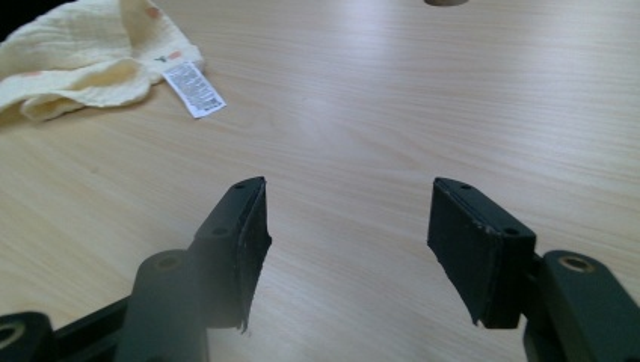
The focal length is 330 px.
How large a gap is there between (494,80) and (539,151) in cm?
8.0

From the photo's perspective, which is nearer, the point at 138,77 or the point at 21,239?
the point at 21,239

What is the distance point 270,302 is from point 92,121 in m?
0.24

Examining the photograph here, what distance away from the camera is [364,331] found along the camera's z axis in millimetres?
132

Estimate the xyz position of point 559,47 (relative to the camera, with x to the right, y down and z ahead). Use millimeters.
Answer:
(194, -108, 261)

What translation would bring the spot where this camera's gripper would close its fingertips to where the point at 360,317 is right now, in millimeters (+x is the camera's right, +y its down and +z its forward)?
(8, 48, 24)

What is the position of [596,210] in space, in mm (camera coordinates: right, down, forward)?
(134, 14, 156)

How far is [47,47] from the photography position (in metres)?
0.31

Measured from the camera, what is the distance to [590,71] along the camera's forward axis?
0.23 m

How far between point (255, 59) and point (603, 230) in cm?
29.6

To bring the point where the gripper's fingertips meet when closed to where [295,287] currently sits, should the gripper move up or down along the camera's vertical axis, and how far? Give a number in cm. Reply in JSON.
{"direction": "down", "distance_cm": 4.0}

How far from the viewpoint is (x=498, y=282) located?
71 mm

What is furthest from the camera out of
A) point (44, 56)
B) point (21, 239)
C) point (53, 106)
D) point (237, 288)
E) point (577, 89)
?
point (44, 56)

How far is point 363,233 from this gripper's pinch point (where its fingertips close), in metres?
0.06

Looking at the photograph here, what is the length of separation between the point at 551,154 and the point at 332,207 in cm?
12.8

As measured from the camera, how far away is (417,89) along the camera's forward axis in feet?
0.81

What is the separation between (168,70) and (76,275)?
21.3cm

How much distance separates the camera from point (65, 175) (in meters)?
0.23

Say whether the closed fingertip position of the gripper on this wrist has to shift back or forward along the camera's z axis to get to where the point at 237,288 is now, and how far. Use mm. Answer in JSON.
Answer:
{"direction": "back", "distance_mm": 39}

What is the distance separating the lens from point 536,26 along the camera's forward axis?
29.2 cm

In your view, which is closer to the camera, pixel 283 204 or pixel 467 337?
pixel 467 337

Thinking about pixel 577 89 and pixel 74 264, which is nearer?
pixel 74 264

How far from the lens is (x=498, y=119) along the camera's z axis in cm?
21.1

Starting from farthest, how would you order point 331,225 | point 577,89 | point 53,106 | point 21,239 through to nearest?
point 53,106
point 577,89
point 21,239
point 331,225

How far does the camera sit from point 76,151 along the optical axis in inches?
9.89

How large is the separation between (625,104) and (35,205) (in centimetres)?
38.4

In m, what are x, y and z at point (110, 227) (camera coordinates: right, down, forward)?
(-0.122, 0.026, 0.191)
